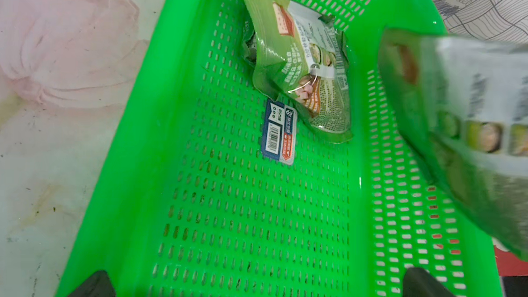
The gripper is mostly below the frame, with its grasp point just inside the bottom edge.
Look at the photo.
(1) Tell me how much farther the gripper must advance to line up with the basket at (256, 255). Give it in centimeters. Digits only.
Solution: 9.7
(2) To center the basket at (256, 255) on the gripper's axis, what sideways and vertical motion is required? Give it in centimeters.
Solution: left by 0.1, then down by 10.4
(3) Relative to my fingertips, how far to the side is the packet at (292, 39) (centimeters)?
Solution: right by 2.6
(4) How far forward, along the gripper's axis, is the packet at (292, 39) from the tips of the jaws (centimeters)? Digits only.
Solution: 16.9
